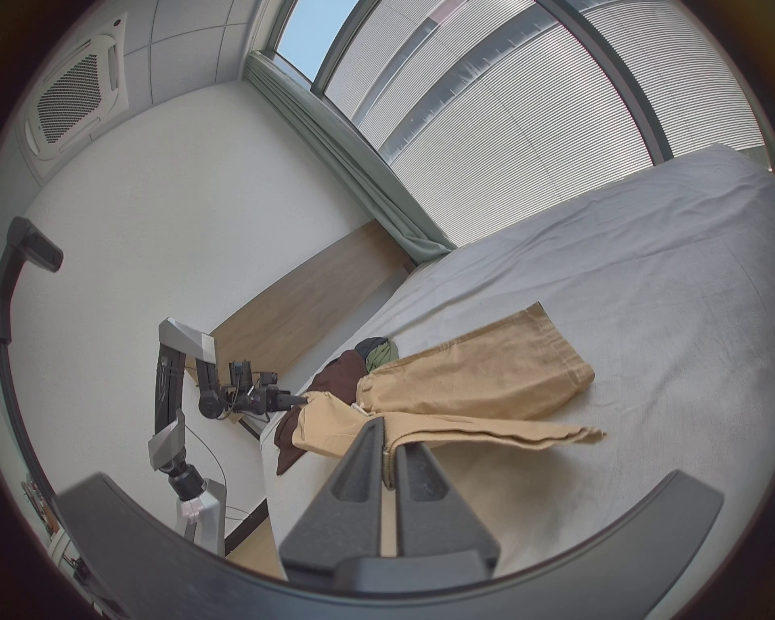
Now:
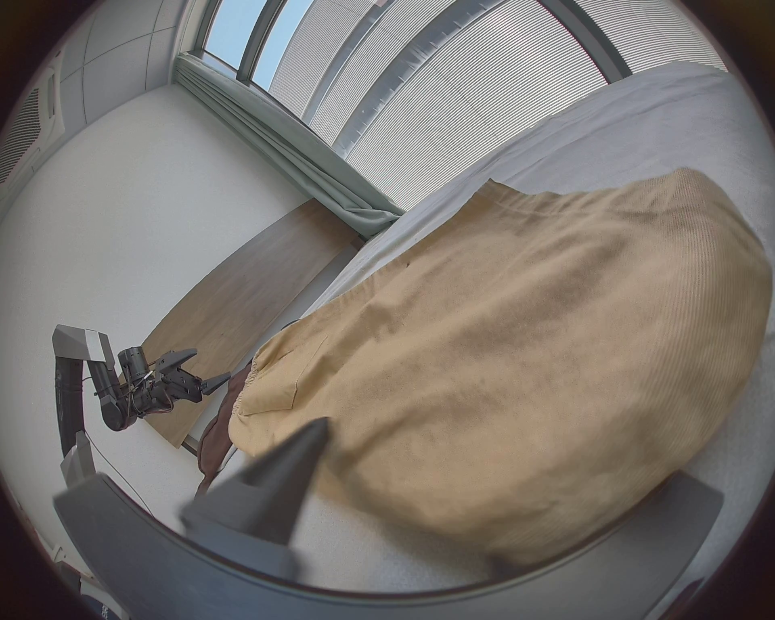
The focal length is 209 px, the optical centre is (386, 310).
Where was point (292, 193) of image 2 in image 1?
[357, 212]
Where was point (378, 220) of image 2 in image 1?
[431, 251]
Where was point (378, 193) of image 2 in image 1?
[433, 225]
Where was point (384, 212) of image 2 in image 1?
[438, 245]
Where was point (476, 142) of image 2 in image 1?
[527, 198]
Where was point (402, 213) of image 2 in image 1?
[453, 249]
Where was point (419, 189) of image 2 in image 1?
[471, 228]
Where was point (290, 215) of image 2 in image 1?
[355, 234]
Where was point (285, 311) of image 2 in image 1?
[344, 319]
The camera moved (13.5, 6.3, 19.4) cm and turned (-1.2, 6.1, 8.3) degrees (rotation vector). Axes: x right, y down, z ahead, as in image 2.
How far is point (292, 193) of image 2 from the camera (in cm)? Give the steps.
Same point in image 1: (357, 212)
Lens distortion: too large to triangulate
Depth ≈ 115.5 cm
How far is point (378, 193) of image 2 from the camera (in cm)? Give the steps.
Same point in image 1: (433, 225)
Lens distortion: too large to triangulate
Depth ≈ 106.0 cm
